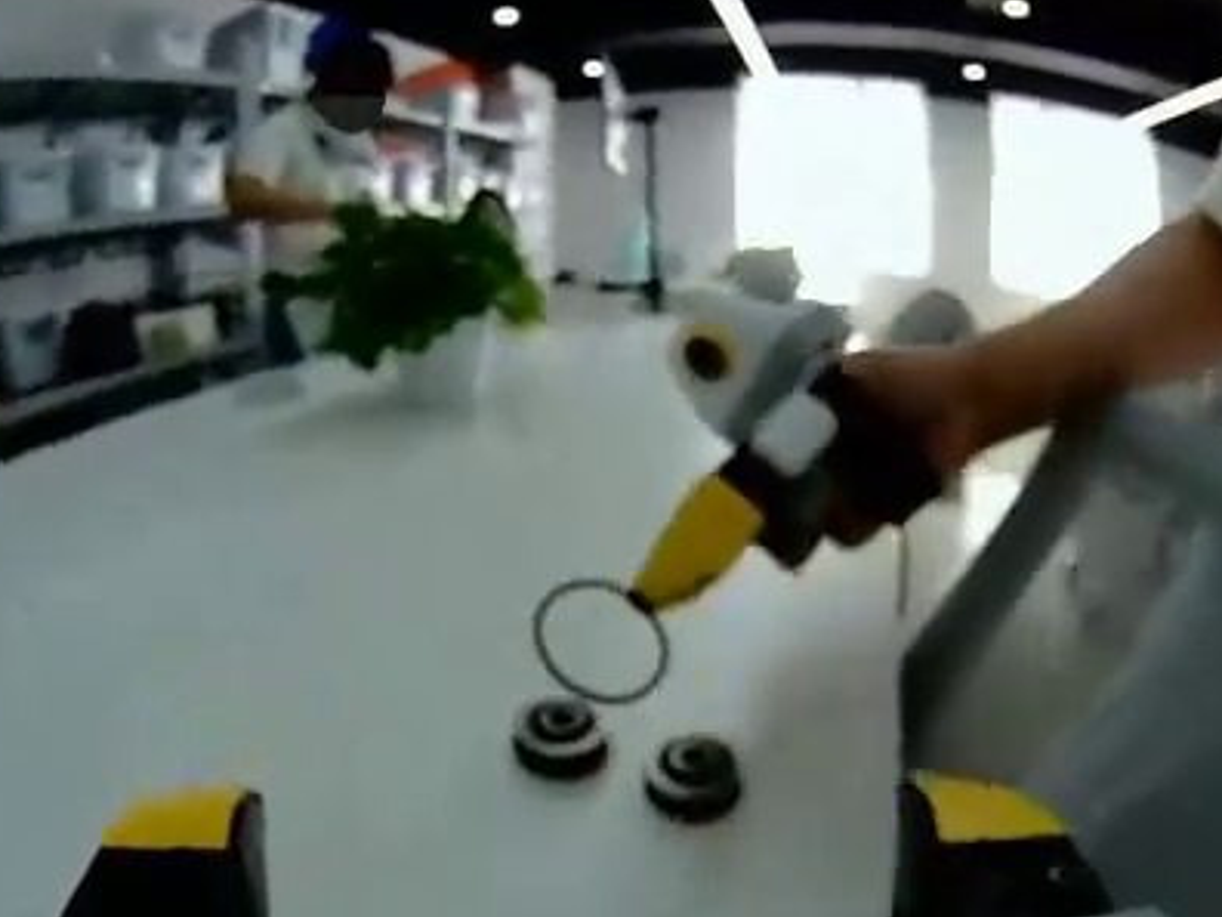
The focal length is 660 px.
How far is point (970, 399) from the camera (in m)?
0.272
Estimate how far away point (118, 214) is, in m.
1.665
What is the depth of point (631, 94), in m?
4.843
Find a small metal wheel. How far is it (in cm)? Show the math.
Pixel: (556, 736)
Edges: (513, 739), (606, 739)
Span in the image = 606 - 513 = 93 px
Physical span ≈ 4.1 cm
Depth = focal length * physical span / span in the image = 660 * 4.1 / 93 = 29.1 cm
